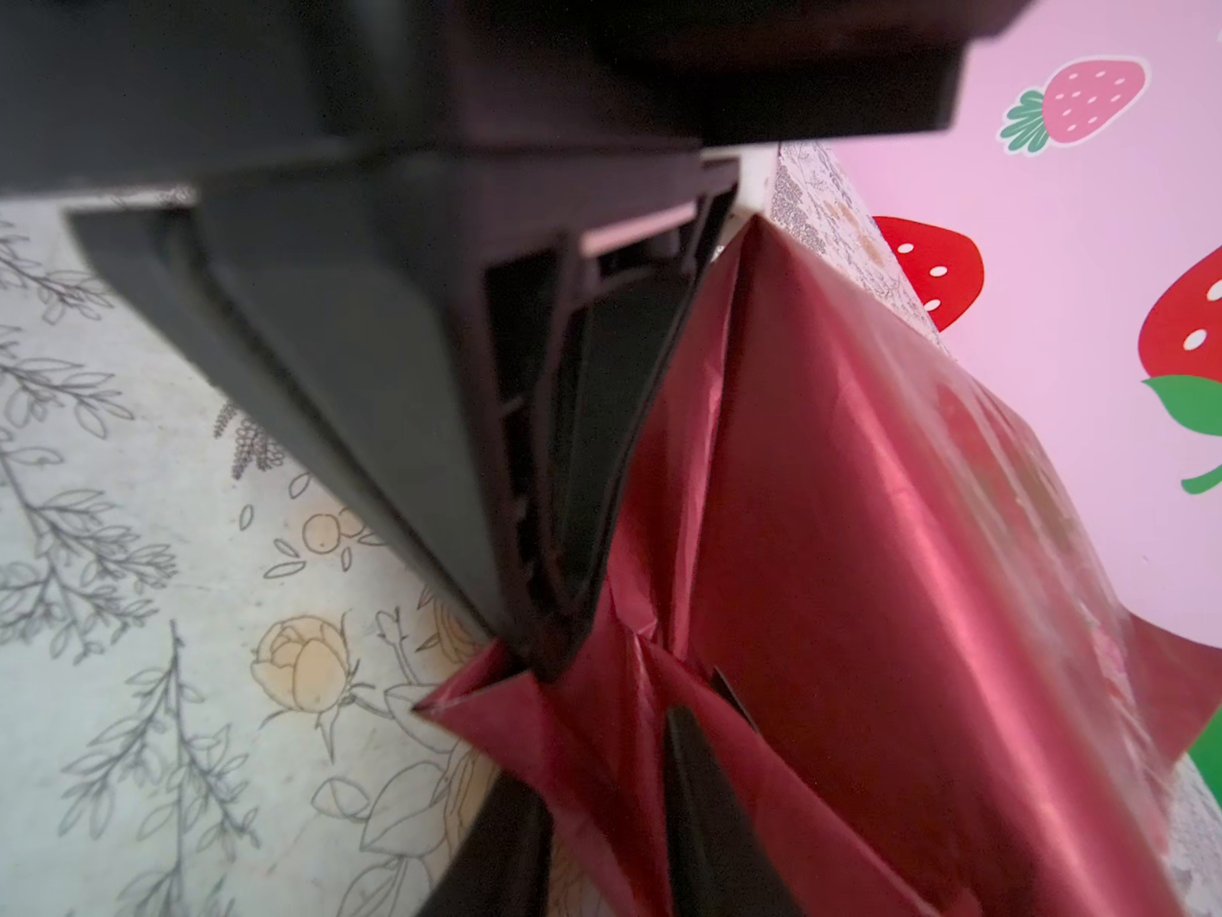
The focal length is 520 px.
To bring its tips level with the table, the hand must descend 38 millimetres.
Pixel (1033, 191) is 112 millimetres above the table.
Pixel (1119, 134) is 175 millimetres above the table.
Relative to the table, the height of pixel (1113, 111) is 181 millimetres.
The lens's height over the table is 127 millimetres.
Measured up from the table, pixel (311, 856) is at 0 millimetres.
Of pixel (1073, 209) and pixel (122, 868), pixel (1073, 209) is higher.
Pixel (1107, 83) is 189 millimetres above the table.
